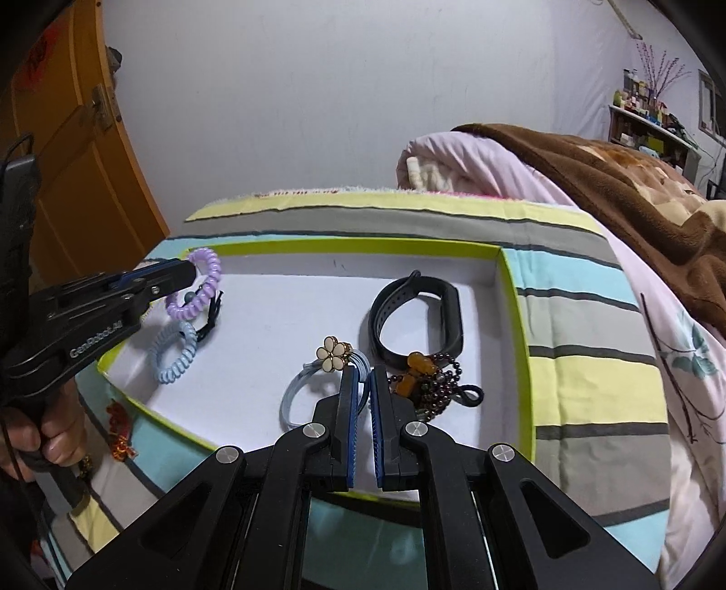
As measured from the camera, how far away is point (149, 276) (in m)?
0.133

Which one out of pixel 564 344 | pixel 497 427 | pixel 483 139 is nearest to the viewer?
pixel 497 427

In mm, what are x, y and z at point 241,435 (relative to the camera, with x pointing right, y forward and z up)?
(-66, 133, -73)

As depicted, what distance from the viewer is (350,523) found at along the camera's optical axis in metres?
0.098

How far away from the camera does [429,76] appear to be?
2.896ft

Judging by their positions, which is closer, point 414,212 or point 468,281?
point 468,281

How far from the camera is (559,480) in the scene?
8.8 centimetres

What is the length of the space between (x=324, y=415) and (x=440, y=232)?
7.91 inches

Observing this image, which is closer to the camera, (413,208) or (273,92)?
(413,208)

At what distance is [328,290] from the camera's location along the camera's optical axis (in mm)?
205

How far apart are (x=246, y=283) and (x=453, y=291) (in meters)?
0.168

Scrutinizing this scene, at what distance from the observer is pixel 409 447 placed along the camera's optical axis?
7.1 centimetres

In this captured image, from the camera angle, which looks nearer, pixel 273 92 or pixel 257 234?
pixel 257 234

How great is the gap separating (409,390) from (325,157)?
3.910 ft

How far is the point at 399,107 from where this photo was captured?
97.5 centimetres

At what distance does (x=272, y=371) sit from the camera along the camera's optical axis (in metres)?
0.161

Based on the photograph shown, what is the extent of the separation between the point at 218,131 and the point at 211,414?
1.199 m

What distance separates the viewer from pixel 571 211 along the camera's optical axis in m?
0.236

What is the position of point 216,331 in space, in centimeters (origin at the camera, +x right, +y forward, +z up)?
(-10.9, 19.1, -2.1)

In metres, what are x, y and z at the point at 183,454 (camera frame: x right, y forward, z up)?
(-0.108, 0.126, -0.091)

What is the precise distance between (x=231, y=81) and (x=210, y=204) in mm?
838

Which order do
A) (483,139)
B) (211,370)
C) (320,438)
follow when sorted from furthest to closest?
(483,139) → (211,370) → (320,438)

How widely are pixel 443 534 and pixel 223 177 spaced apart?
52.27 inches
